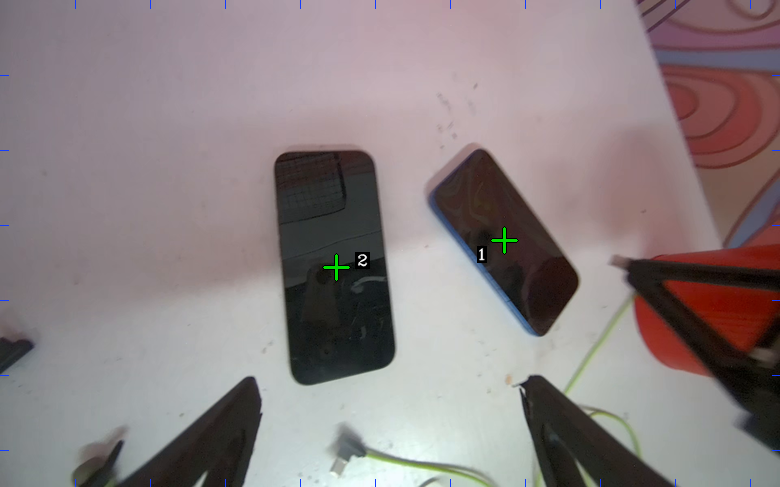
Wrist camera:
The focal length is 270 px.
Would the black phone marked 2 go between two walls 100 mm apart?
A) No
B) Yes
B)
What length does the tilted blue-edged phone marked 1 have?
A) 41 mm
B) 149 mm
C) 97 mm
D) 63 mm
B)
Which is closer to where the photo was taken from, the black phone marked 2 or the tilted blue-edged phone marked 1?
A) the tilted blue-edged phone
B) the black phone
B)
